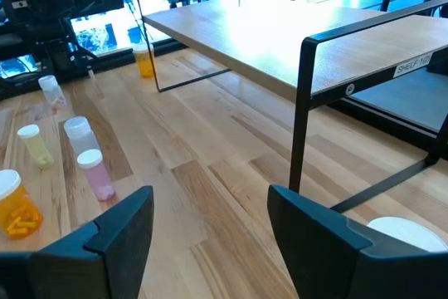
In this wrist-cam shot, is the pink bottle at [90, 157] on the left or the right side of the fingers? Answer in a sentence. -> To bring the tool in line with the pink bottle at [90, 157], nudge it left.
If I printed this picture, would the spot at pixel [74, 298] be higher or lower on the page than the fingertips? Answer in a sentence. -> In the picture, the spot at pixel [74, 298] appears lower than the fingertips.
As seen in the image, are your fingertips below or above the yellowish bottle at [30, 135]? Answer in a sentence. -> The fingertips appear below the yellowish bottle at [30, 135] in the image.
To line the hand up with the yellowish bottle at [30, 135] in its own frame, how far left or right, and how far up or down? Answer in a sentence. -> To center the yellowish bottle at [30, 135] on the tool axis, the gripper moves 23 cm to the left and 5 cm down.
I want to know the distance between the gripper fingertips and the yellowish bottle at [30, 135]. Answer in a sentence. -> The separation between the fingertips and the yellowish bottle at [30, 135] measures 34 cm.
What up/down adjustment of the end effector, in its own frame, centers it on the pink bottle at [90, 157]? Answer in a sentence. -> The TCP, moving up or down in gripper coordinates to center on the pink bottle at [90, 157], needs to go 5 cm down.
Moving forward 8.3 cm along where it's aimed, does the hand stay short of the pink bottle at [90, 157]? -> yes
